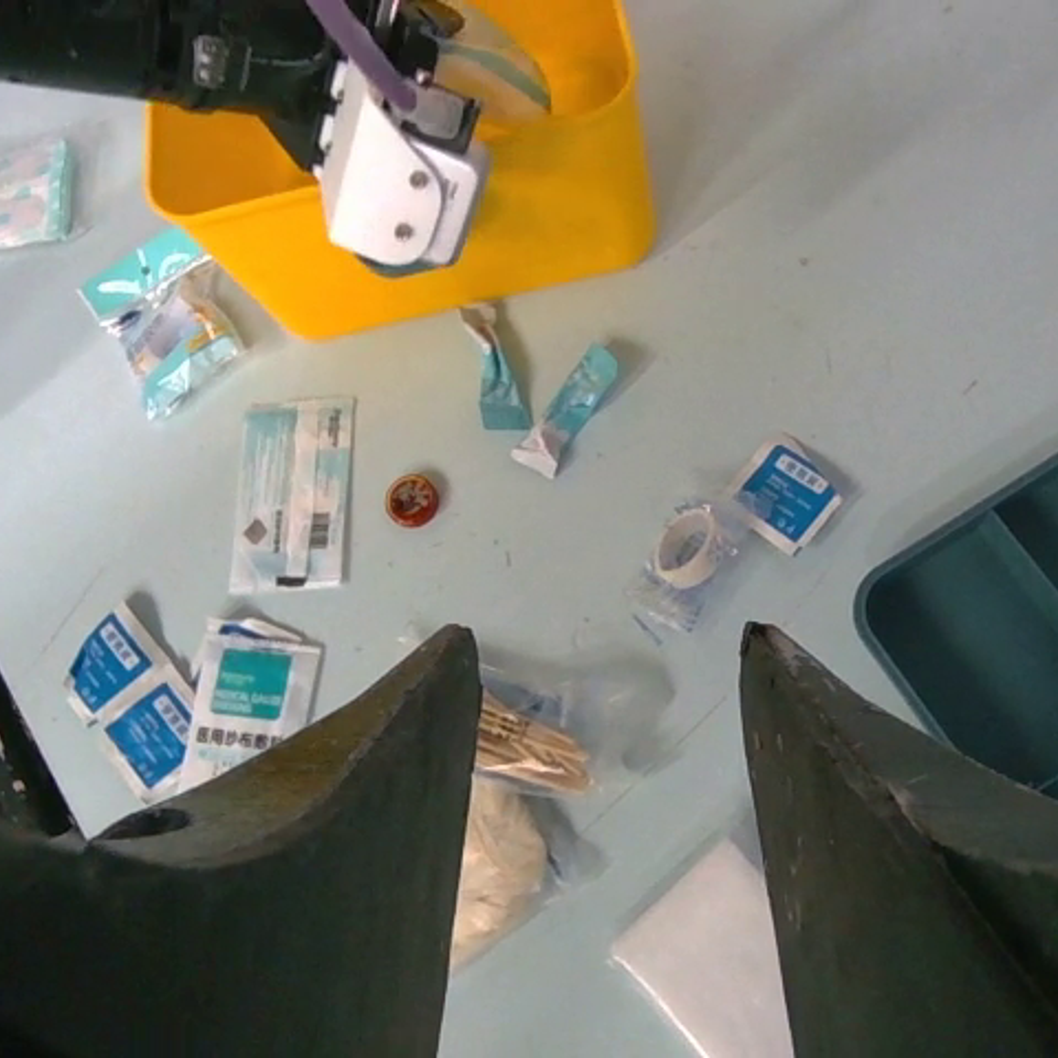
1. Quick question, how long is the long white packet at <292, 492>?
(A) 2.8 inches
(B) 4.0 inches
B
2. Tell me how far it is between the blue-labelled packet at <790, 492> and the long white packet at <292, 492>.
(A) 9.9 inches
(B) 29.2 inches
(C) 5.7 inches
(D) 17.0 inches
A
